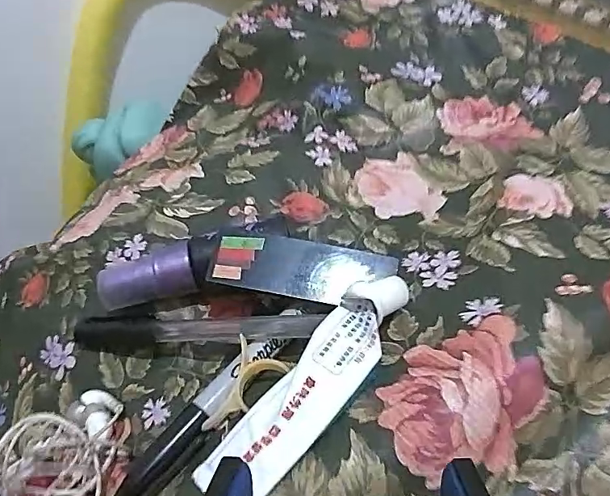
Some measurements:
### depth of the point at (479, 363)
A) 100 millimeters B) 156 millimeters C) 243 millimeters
B

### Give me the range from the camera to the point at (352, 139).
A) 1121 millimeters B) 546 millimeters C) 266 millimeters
C

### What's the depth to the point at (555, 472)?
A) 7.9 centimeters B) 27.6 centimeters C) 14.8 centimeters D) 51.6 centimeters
C

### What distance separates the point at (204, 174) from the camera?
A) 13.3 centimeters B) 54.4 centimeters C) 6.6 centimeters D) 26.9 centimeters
D

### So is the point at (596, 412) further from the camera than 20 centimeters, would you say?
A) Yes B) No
B

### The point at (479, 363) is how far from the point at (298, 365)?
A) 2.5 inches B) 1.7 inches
A

